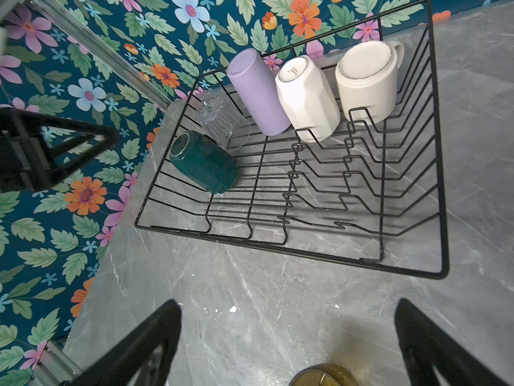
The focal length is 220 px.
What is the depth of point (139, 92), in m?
0.729
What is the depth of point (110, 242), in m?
0.615
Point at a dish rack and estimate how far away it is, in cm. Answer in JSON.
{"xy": [342, 200], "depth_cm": 34.8}
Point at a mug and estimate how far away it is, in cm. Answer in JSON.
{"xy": [366, 70], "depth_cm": 28.9}
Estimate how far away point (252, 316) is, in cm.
34.6
